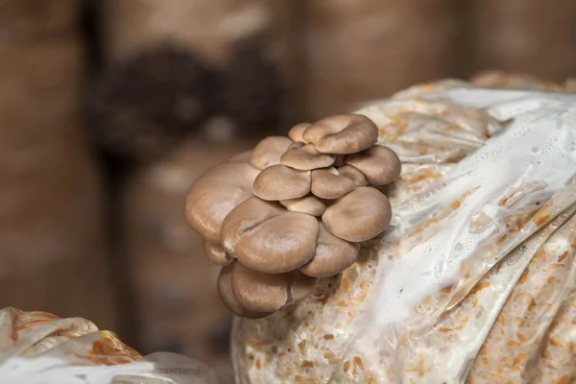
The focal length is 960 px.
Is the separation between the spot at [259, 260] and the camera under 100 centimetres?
yes
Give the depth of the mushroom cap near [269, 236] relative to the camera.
52.0 centimetres
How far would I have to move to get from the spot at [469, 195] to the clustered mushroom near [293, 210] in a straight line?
11.1 centimetres
